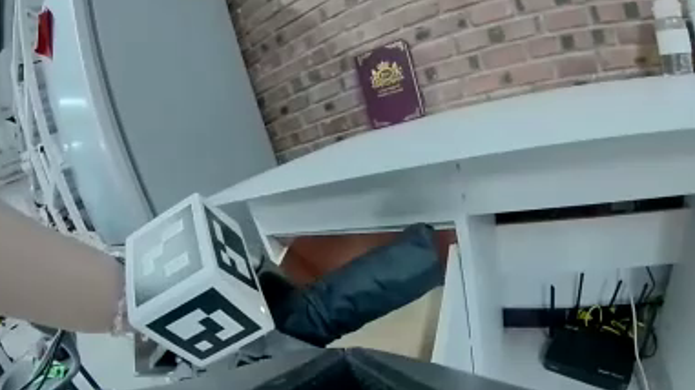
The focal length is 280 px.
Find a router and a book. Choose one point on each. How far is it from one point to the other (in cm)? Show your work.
Router: at (586, 350), depth: about 62.9 cm
Book: at (393, 88), depth: about 72.6 cm
Offset in the image plane: about 96.0 cm
Depth offset = 72.6 - 62.9 = 9.7 cm
Distance = sqrt(offset in the image plane^2 + depth offset^2) = sqrt(96.0^2 + 9.7^2) = 96.5 cm
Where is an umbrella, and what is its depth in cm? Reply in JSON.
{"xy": [360, 281], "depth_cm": 24.6}
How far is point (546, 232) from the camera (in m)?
0.606
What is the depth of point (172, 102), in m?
0.659
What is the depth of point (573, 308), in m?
0.722
